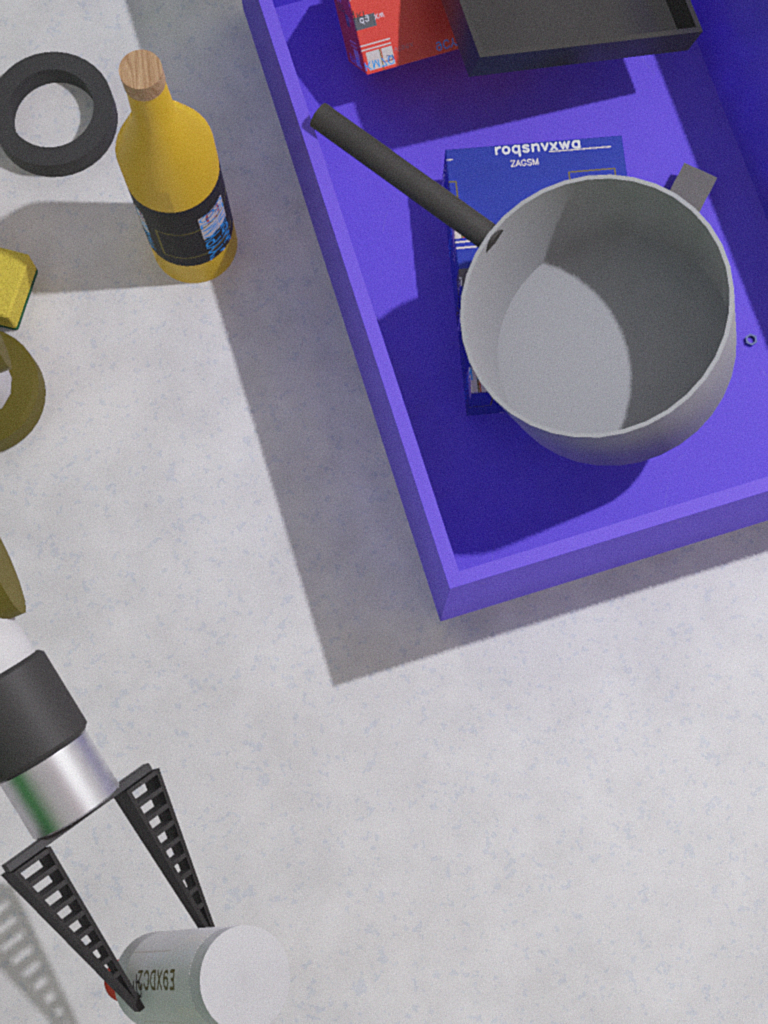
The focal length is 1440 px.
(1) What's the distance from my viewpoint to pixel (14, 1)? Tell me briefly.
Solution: The range from the camera to pixel (14, 1) is 1333 millimetres.
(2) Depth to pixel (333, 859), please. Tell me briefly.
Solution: From the lens, pixel (333, 859) is about 1167 millimetres away.
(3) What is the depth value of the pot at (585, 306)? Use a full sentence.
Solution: Along the camera's viewing axis, the pot at (585, 306) is 1167 millimetres out.
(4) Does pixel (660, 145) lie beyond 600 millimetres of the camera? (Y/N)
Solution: Y
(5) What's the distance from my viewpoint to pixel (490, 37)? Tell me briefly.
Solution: The image puts pixel (490, 37) at a depth of 1166 millimetres.
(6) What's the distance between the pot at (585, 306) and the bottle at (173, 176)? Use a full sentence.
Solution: The distance of the pot at (585, 306) from the bottle at (173, 176) is about 344 millimetres.
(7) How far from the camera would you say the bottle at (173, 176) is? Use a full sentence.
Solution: The camera is separated from the bottle at (173, 176) by 1081 millimetres.
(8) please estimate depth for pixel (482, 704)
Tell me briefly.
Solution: From the lens, pixel (482, 704) is about 1195 millimetres away.
